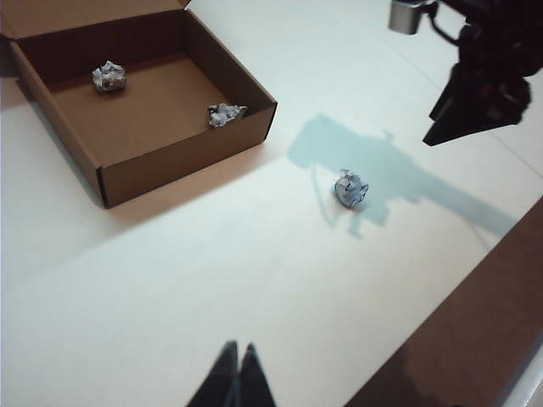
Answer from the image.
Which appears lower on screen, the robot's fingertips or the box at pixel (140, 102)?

In the image, the robot's fingertips appear lower than the box at pixel (140, 102).

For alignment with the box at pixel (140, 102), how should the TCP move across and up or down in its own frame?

The sideways and vertical offset from the gripper's axis to the box at pixel (140, 102) is 16.3 centimetres left and 3.9 centimetres down.

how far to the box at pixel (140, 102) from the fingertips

The fingertips are 43.9 centimetres from the box at pixel (140, 102).

